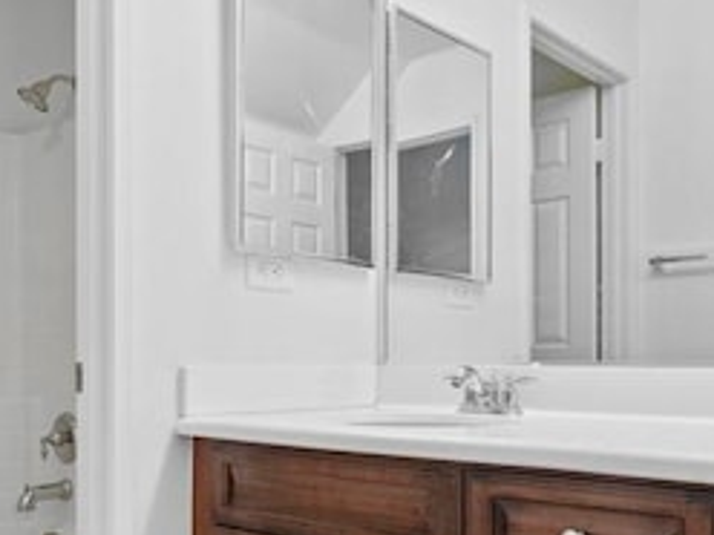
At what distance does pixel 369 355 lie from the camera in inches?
86.4

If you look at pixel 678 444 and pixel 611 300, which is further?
pixel 611 300

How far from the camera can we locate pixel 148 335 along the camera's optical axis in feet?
5.72

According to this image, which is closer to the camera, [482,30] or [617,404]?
[617,404]

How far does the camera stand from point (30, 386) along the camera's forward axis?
3233 mm

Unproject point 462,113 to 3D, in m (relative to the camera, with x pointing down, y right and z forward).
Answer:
(-0.36, 0.26, 2.15)

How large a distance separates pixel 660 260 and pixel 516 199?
0.39m

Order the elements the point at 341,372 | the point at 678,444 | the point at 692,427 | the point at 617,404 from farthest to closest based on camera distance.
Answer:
1. the point at 341,372
2. the point at 617,404
3. the point at 692,427
4. the point at 678,444

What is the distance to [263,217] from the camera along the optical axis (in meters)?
1.98

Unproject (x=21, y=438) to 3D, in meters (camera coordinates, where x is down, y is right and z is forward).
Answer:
(0.60, -1.14, 3.20)

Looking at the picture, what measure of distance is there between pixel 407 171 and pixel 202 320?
675mm

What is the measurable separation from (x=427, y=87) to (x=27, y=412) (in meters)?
1.89

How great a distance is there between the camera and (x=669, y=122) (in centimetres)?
177

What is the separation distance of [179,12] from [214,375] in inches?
28.2

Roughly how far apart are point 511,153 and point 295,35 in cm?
55

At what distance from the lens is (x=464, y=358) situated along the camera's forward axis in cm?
207

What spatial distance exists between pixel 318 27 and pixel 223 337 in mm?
777

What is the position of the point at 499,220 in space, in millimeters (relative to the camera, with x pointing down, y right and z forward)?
(-106, 334, 2065)

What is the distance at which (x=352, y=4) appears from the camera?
226cm

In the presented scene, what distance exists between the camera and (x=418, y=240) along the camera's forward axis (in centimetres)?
219

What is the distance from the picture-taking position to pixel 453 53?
7.21 ft

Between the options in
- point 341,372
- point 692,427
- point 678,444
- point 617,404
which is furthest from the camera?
point 341,372

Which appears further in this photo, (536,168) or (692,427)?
(536,168)
